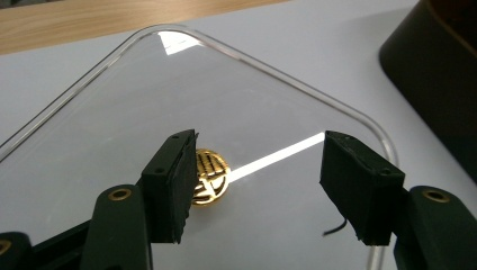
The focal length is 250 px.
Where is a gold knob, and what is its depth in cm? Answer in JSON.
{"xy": [208, 178], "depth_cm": 16.5}
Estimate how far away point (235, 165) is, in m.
0.185
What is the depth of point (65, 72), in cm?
20.6
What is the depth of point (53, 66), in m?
0.207
